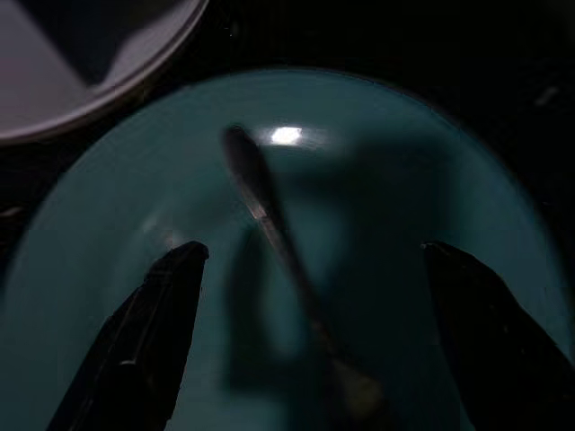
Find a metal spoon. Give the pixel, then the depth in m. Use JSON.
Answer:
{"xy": [278, 241], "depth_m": 0.153}

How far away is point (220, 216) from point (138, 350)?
0.313ft

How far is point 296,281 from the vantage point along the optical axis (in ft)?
0.47

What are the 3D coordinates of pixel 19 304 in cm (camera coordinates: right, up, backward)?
(-10.9, -3.7, -14.4)

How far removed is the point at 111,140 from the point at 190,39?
8.0cm

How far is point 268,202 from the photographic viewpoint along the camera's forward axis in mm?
162

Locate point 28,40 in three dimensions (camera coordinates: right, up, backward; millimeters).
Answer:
(-113, 73, -155)

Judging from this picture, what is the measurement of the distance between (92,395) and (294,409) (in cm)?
8.2

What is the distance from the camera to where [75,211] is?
0.16 meters

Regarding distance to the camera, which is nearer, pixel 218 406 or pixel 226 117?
pixel 218 406

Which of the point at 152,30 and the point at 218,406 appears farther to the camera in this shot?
the point at 152,30

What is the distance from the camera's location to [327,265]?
147 mm

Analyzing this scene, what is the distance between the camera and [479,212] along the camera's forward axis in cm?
14.4

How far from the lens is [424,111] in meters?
0.16

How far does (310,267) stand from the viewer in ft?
0.48

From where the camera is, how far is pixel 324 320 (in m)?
0.14

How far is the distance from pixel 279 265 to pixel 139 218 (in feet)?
0.22

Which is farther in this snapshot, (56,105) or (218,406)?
(56,105)
